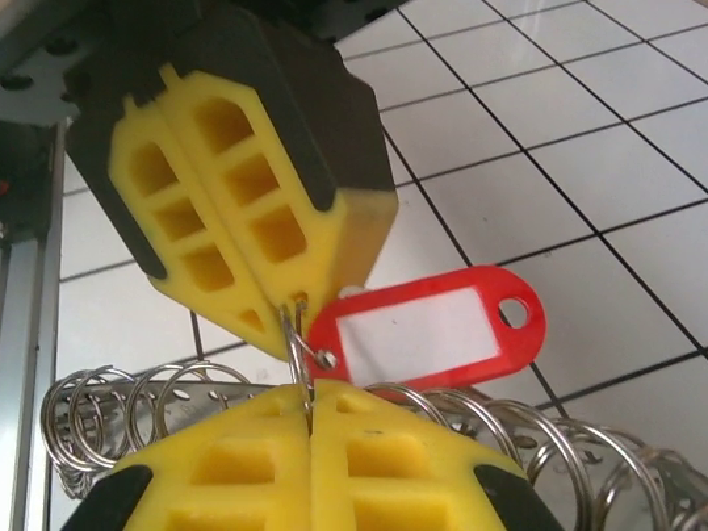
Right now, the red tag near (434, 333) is 29 mm from the gripper tips.
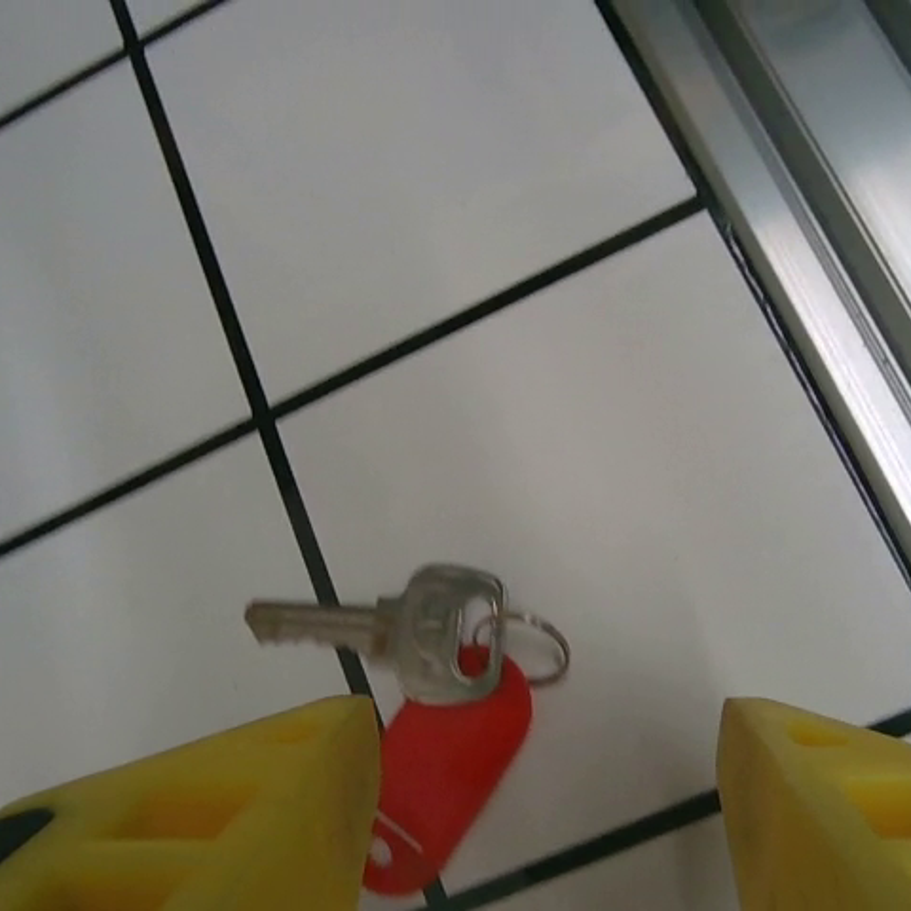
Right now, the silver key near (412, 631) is 52 mm from the gripper tips.
